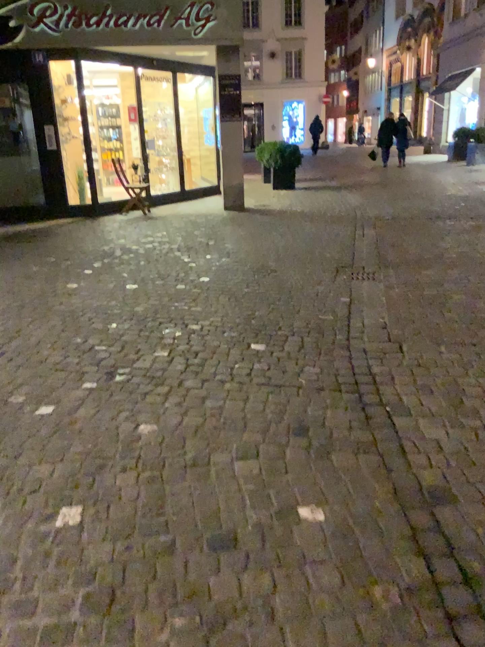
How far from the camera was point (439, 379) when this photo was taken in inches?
115

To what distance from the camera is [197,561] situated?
1.71 m

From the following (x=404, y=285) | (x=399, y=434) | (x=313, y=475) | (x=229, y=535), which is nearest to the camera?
(x=229, y=535)

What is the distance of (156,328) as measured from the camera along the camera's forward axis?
374 cm

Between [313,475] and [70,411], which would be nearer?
[313,475]

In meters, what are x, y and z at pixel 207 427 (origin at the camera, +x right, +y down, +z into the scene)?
(-0.16, 0.52, 2.49)

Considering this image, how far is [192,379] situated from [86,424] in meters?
0.68

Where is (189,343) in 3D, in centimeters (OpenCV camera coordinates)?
(-34, 18, 347)

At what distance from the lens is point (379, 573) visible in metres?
1.66

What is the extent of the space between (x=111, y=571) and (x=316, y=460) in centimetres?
94

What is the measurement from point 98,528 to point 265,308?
8.29 ft

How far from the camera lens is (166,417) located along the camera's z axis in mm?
2574

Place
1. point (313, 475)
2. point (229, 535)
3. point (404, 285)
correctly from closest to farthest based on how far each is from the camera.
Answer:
point (229, 535) → point (313, 475) → point (404, 285)

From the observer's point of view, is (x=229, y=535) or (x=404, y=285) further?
(x=404, y=285)

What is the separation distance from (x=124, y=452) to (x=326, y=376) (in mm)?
1248

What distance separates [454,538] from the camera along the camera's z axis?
5.94 ft

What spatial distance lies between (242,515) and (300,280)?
3.17 meters

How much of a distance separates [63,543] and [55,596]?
0.74 feet

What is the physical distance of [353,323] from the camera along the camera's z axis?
12.5 ft

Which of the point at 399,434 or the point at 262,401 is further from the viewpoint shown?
the point at 262,401

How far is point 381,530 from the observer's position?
1.84 meters

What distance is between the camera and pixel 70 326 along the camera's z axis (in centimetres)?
378

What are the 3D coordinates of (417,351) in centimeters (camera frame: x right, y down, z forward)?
(108, 22, 330)
